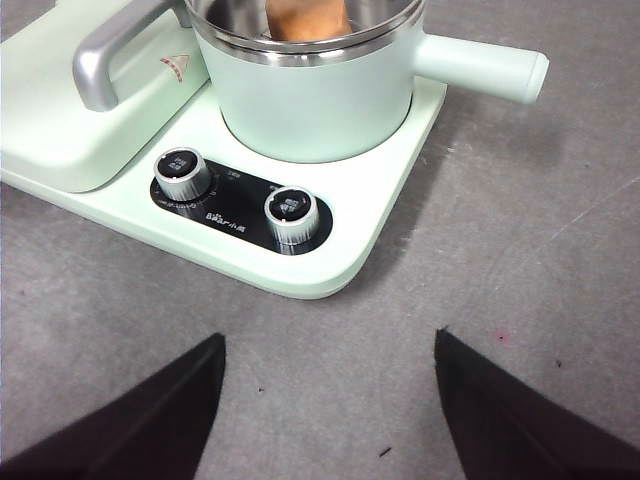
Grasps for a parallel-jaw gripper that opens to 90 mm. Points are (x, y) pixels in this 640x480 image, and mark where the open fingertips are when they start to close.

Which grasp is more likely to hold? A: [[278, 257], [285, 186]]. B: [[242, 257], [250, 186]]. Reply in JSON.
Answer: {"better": "A", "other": "misses"}

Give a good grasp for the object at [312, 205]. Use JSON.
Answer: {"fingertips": [[251, 227], [334, 213]]}

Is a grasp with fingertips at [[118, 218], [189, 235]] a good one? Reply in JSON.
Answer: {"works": false, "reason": "misses"}

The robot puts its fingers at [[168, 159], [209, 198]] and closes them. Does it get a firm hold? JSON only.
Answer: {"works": true}

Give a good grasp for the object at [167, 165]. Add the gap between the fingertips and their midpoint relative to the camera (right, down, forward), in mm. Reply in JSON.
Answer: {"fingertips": [[146, 172], [222, 194]], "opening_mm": 61, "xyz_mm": [-100, -38, 312]}

